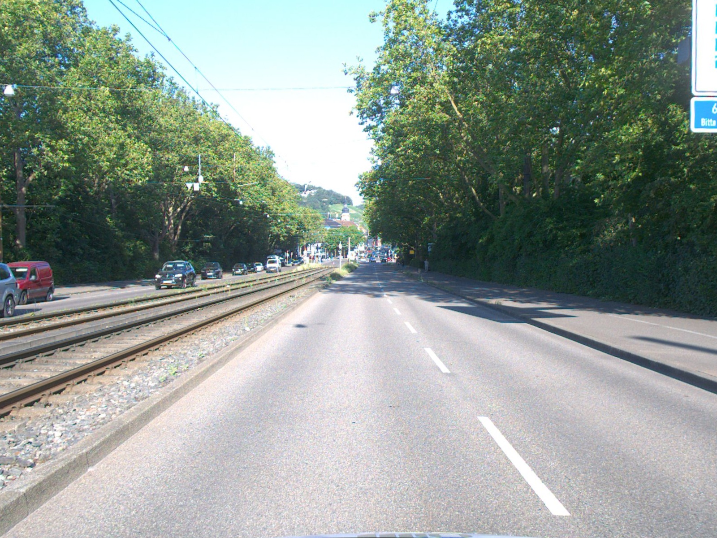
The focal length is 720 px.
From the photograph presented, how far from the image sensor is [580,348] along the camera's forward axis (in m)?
13.5

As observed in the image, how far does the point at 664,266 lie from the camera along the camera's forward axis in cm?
2107

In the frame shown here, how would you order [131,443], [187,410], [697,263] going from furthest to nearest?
[697,263] > [187,410] > [131,443]

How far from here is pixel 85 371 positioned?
30.1ft

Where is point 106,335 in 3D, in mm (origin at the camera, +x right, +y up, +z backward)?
(-4875, -1224, -14162)

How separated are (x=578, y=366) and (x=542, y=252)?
27035 millimetres

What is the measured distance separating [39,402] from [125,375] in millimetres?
1657

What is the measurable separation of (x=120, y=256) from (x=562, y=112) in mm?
45329

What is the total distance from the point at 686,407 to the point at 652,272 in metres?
14.5

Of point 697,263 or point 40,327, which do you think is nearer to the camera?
point 40,327

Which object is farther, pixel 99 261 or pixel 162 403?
pixel 99 261

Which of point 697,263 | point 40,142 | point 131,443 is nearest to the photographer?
point 131,443

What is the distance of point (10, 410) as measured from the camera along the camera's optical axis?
712cm

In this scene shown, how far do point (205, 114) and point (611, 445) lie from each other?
75751mm

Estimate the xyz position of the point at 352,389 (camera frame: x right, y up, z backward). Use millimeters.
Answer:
(-74, -1386, -8731)

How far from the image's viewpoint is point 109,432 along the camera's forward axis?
5850 mm

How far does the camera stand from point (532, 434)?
655 cm

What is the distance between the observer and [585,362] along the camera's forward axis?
37.4 feet

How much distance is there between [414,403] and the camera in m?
7.94

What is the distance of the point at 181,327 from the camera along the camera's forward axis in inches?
646

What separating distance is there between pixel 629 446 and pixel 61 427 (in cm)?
482

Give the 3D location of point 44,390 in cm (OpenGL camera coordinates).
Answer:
(-338, -124, -787)

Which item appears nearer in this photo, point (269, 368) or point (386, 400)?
point (386, 400)
